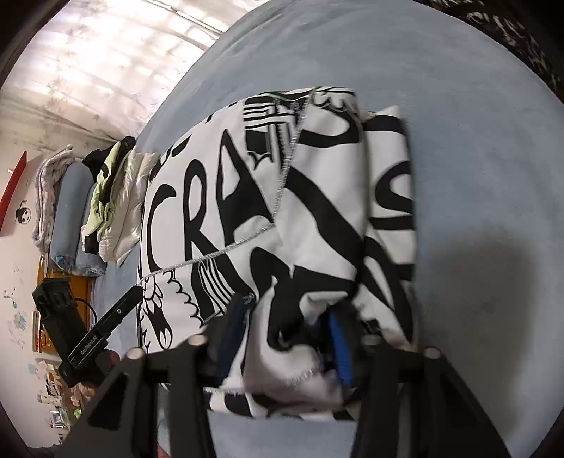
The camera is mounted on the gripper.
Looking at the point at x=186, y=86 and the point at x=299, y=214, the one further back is the point at x=186, y=86.
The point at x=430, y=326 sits four inches from the camera.
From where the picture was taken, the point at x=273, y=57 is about eleven inches away.
